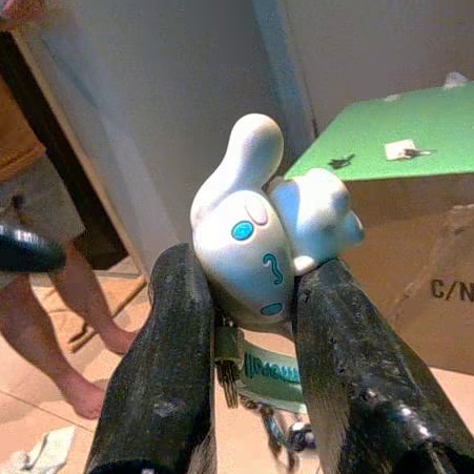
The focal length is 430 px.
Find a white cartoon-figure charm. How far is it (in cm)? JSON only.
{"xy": [256, 241], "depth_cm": 8.3}
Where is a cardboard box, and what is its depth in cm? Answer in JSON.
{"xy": [453, 262], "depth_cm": 74.4}
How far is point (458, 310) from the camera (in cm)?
80.1
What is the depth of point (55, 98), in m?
1.186
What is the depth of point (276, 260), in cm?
8.4
